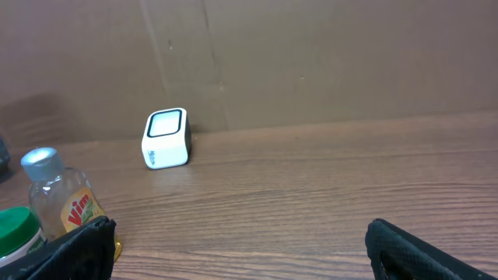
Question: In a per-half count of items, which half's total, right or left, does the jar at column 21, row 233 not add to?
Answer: right

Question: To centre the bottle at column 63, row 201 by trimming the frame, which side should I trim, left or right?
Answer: right

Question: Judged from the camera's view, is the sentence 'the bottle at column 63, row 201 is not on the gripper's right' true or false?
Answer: true

